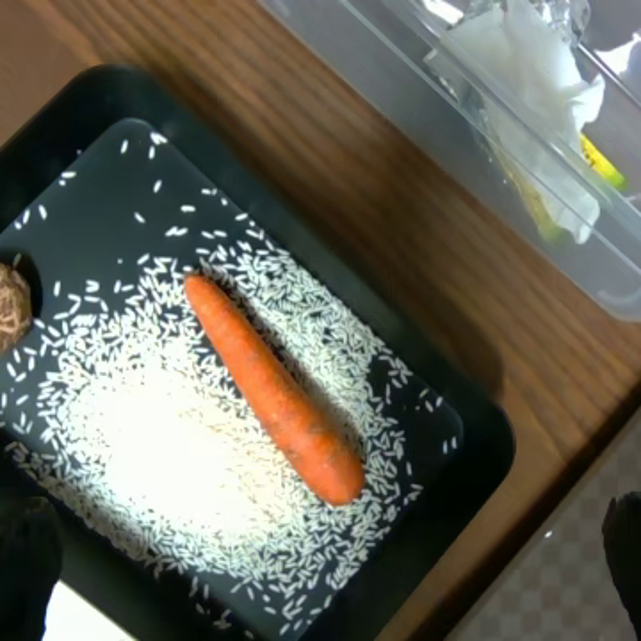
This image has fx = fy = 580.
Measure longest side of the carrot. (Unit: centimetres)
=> 13.5
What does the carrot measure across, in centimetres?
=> 2.4
